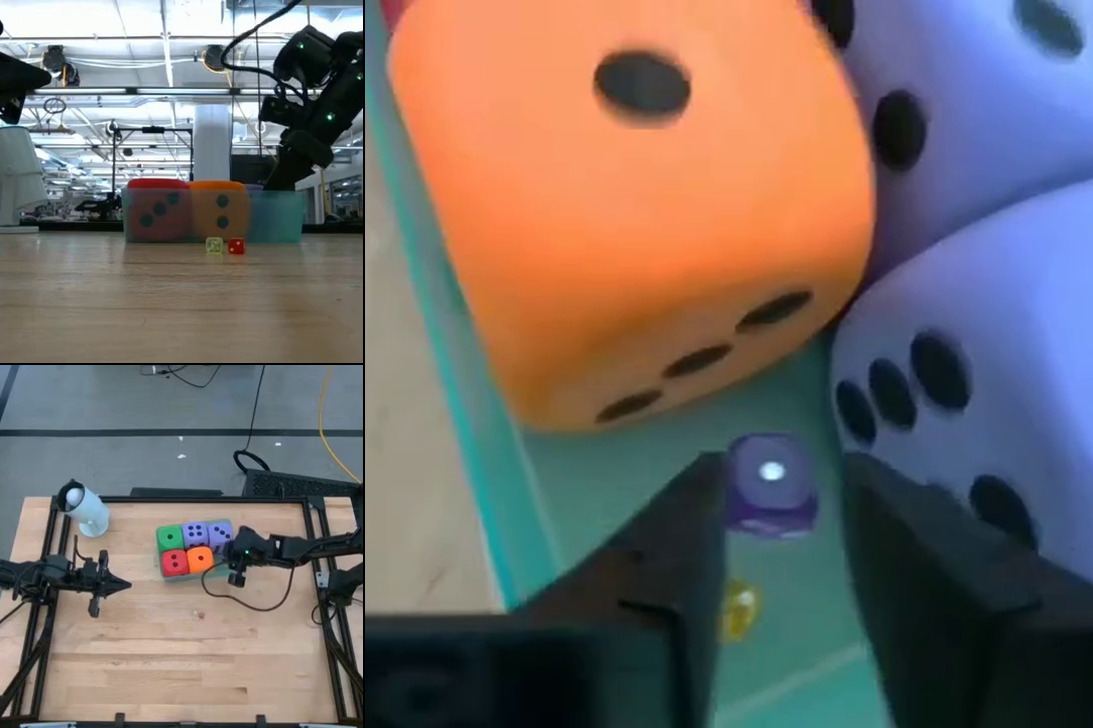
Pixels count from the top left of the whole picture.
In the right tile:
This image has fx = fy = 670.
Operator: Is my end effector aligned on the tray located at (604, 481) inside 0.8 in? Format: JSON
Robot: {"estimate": false}
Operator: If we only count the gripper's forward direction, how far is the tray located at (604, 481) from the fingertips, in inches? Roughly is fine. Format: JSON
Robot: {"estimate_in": 2}
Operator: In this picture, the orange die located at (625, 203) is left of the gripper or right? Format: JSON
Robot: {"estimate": "left"}
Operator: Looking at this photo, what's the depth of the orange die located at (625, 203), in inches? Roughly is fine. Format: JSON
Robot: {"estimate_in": 4}
